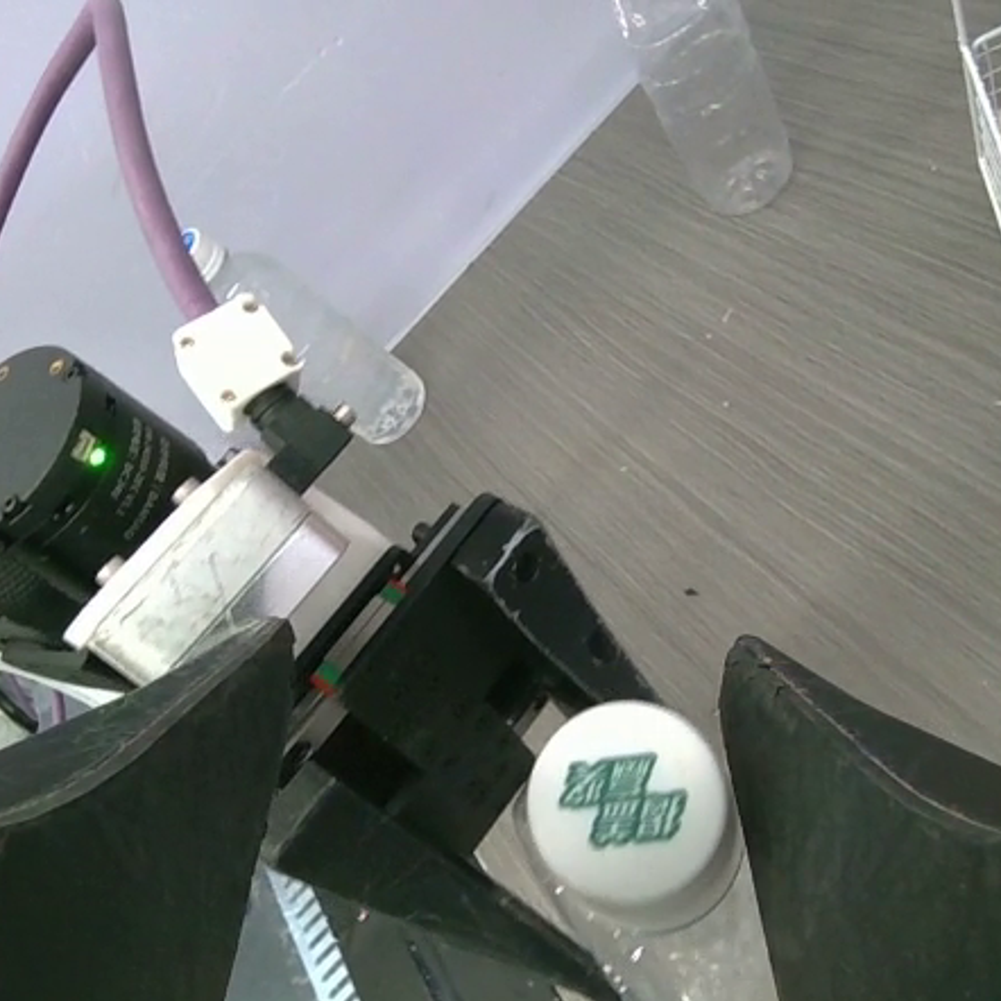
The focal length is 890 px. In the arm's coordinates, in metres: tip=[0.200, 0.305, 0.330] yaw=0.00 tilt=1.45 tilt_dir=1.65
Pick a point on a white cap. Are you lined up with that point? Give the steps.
White cap: pixel (628, 805)
Spot straight below the gripper: (892, 911)
Error right in the picture ≈ 0.022 m (measured in the arm's xy plane; from this camera angle, the point appears left of the landing spot)
Error up in the picture ≈ -0.029 m (measured in the arm's xy plane; from this camera angle, the point appears above the landing spot)
Picture right, in the arm's axes = (cos(yaw), sin(yaw)) = (cos(0.00), sin(0.00)) = (1.000, 0.000)
Picture up, in the arm's axes = (-sin(yaw), cos(yaw)) = (0.000, 1.000)
Move = error right · picture right + error up · picture up = 0.022 · (1.000, 0.000) + (-0.029) · (0.000, 1.000) = (0.022, -0.029) m
Goal = tip + move = (0.200, 0.305) + (0.022, -0.029) = (0.222, 0.276) m
Length of the move = √(0.022² + (-0.029)²) = 0.036 m
Lined up (within 0.02 m)? 0.036 ≥ 0.02, so no
